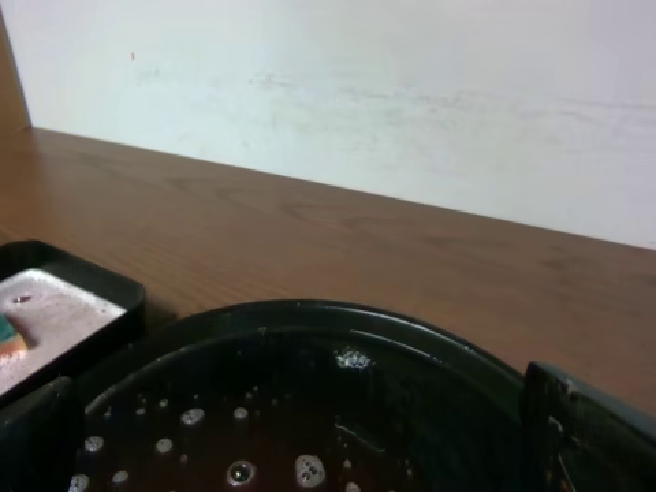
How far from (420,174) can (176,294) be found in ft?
1.179

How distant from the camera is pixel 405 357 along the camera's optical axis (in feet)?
1.155

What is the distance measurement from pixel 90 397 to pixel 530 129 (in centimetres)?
52.6

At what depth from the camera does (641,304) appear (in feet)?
1.454

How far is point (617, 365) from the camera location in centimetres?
36.8

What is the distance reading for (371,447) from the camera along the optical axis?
0.285 metres

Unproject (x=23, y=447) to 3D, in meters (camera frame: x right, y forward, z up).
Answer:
(-0.052, 0.072, -0.035)

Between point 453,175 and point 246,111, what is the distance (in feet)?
1.058

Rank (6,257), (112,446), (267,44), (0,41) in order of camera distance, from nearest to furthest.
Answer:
(112,446) → (6,257) → (267,44) → (0,41)

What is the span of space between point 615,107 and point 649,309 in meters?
0.215

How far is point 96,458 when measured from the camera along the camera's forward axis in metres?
0.261

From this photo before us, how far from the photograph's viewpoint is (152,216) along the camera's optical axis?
55.8cm

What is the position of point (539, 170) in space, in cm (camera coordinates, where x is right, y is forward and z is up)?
(25.0, 55.0, 9.1)

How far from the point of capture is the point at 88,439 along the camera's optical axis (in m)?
0.272

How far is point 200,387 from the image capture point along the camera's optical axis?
1.035 feet

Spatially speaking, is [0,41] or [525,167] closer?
[525,167]
